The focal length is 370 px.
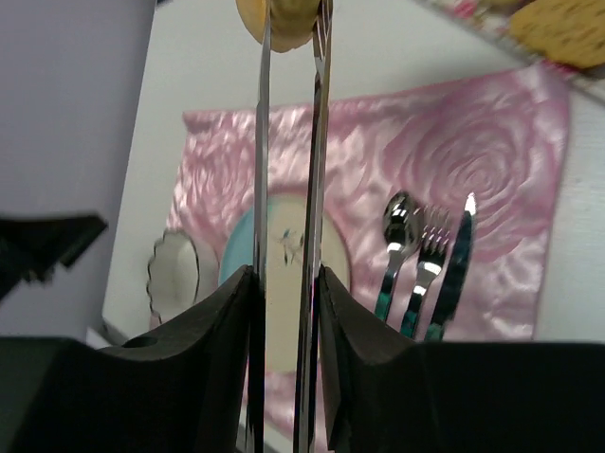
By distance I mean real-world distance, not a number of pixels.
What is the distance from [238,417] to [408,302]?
0.26 meters

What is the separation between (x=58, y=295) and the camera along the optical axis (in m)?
0.76

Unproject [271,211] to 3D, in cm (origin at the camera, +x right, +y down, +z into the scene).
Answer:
(-3.9, -1.8, 46.9)

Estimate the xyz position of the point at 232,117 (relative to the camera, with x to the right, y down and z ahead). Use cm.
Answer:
(-10.0, -15.5, 53.3)

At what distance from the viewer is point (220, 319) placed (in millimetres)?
90

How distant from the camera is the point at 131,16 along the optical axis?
78.7cm

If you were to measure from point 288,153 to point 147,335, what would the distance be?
398 millimetres

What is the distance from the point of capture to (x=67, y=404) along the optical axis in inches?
1.43

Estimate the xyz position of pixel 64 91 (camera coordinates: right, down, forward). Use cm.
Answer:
(-46.4, -26.3, 71.8)

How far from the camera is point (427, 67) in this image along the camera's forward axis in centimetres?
36.2

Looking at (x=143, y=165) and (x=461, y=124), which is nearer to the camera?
(x=461, y=124)

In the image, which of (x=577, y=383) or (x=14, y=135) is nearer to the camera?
(x=577, y=383)

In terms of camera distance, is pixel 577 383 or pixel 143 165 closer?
pixel 577 383

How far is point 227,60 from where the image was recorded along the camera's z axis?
1.920 ft

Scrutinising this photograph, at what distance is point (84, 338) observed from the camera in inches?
31.62

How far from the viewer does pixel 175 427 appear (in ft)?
0.21

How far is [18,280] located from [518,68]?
0.51 metres

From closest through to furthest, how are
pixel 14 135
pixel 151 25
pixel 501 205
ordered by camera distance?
pixel 501 205
pixel 14 135
pixel 151 25

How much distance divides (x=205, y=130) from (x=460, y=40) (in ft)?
1.27

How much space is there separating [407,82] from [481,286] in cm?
21.1

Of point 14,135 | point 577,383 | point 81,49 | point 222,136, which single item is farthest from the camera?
point 81,49

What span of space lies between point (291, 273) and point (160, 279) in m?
0.26

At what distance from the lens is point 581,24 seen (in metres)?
0.26
